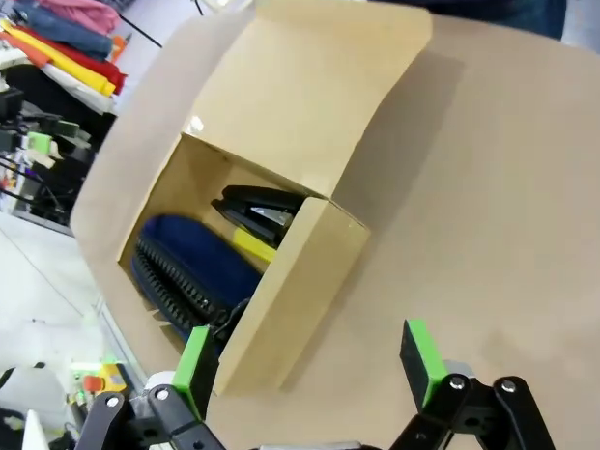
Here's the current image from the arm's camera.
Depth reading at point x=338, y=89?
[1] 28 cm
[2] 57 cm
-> 1
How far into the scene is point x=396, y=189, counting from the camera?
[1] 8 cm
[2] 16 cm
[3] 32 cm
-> 3
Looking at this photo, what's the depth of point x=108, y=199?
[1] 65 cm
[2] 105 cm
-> 1
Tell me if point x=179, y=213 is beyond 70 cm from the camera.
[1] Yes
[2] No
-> 2
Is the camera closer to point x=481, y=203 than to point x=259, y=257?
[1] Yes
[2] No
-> 1
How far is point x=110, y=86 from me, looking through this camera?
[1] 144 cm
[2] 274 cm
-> 1
